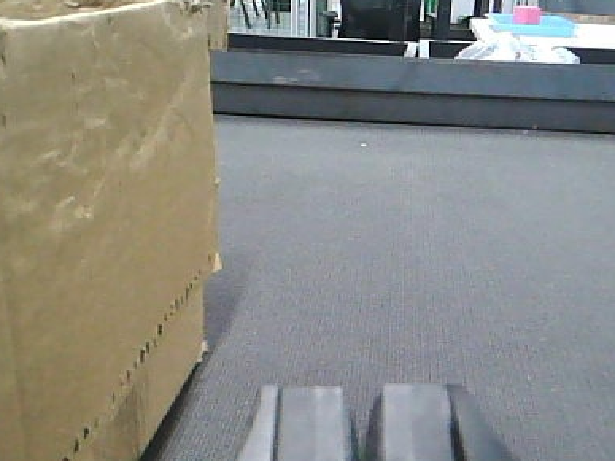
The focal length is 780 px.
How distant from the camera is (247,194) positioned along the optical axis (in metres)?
0.782

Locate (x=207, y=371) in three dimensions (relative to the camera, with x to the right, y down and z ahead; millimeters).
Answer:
(-51, 72, 407)

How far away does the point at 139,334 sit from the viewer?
278mm

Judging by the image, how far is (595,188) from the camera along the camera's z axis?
733 mm

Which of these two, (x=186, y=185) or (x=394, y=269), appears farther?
(x=394, y=269)

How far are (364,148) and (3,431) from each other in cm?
75.9

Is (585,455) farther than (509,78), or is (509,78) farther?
(509,78)

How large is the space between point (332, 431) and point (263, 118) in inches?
44.17

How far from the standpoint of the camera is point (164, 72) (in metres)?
0.336

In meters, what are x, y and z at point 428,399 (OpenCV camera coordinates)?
(0.016, 0.023, 0.105)

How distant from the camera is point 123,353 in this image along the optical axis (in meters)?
0.268

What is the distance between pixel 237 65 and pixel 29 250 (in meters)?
0.983

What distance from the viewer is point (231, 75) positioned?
118.1 cm

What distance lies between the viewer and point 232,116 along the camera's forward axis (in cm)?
121.8

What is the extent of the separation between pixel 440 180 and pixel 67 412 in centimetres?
56.6

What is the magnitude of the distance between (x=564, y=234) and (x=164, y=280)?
414 millimetres

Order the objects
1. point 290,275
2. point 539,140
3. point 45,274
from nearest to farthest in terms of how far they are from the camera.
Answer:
point 45,274 → point 290,275 → point 539,140

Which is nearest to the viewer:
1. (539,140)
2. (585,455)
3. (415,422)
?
(415,422)

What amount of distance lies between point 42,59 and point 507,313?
1.164 ft

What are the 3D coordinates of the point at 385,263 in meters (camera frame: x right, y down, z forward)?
(0.057, 0.024, 0.573)

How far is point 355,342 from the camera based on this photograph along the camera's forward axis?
0.458 meters

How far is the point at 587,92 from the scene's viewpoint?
1.065m

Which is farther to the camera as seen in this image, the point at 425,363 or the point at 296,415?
the point at 425,363
